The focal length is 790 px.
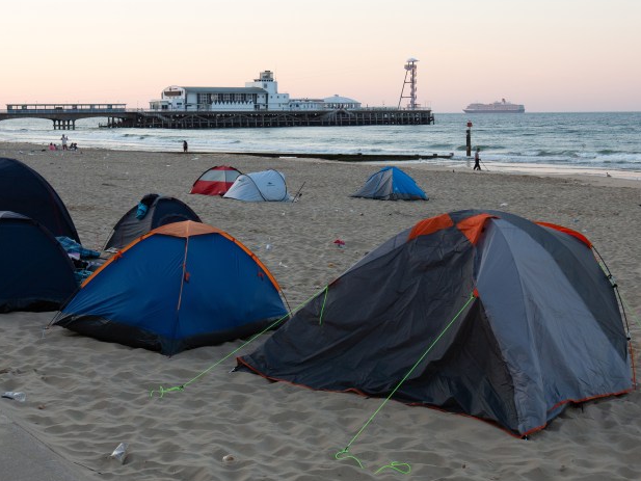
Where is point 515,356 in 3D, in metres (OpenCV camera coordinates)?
(1.49, 0.89, 6.15)

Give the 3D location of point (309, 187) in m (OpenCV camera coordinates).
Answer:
(-0.37, -1.68, 25.14)

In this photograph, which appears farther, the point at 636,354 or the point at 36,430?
the point at 636,354

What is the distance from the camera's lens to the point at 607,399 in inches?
265

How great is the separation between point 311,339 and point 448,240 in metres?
1.50

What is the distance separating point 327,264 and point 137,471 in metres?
7.05

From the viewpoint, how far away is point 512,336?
625 cm

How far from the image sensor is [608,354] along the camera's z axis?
6993mm

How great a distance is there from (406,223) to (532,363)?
10.8 metres

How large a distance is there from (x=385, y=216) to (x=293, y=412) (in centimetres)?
1189

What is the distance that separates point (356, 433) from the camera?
233 inches

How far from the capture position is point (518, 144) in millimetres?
67126

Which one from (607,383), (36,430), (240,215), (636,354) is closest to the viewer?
(36,430)

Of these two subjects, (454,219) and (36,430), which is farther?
(454,219)

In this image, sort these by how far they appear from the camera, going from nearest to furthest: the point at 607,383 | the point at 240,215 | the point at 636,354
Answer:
1. the point at 607,383
2. the point at 636,354
3. the point at 240,215

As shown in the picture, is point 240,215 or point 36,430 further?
point 240,215

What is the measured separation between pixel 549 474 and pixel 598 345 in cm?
195

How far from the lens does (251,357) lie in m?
7.29

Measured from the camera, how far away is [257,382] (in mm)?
6955

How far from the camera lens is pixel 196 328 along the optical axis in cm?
786

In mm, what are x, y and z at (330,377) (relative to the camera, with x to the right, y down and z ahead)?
(86, 1170, 6785)

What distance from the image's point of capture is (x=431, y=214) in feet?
59.5

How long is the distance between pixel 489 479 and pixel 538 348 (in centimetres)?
143
